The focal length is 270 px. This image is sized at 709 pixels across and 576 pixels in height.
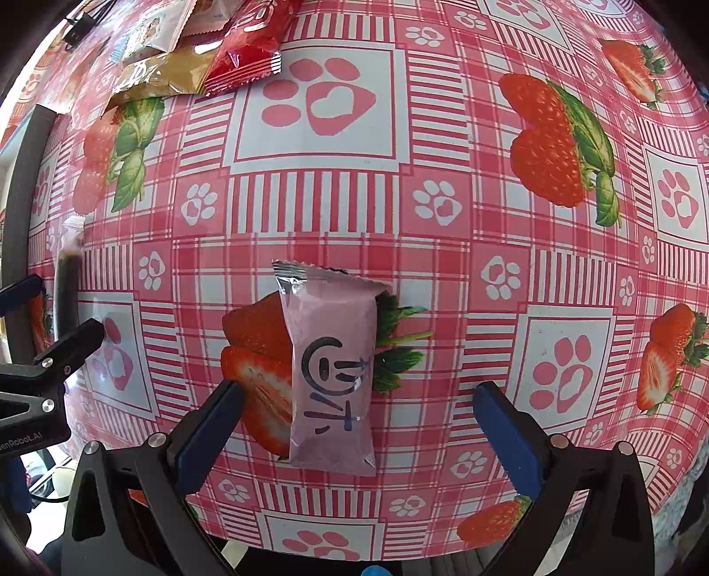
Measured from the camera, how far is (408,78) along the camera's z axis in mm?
83

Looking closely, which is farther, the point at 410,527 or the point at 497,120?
the point at 410,527

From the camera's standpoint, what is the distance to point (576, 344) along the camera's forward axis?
10.0cm

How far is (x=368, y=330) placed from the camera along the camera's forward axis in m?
0.086

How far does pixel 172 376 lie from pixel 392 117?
14.7 cm

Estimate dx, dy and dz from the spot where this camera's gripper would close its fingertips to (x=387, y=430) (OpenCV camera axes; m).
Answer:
(0.011, 0.018, -0.023)

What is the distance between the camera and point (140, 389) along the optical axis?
0.106 m

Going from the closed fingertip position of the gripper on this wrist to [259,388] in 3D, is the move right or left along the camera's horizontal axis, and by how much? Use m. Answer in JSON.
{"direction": "left", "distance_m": 0.040}

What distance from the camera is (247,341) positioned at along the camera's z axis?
0.098 meters

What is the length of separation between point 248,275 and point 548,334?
12.8cm

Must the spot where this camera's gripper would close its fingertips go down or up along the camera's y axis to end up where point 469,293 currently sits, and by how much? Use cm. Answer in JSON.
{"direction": "up", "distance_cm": 4.0}

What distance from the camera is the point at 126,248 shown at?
95 millimetres

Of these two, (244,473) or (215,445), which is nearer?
(215,445)

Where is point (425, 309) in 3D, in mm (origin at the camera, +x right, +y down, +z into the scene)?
(25, 2, 98)

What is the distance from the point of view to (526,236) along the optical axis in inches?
3.67

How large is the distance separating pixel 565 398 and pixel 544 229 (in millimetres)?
86

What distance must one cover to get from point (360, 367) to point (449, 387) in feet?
0.138

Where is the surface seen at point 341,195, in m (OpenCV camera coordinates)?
(-0.006, -0.038, 0.092)

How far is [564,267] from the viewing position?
95 millimetres

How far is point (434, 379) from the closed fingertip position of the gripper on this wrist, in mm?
40

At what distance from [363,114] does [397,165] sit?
25mm

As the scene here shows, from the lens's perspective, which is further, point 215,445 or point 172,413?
point 172,413

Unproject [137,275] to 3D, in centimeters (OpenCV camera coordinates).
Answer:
(-10.3, -1.3, 9.7)

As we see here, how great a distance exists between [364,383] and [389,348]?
0.061ft

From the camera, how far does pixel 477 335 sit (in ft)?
0.328
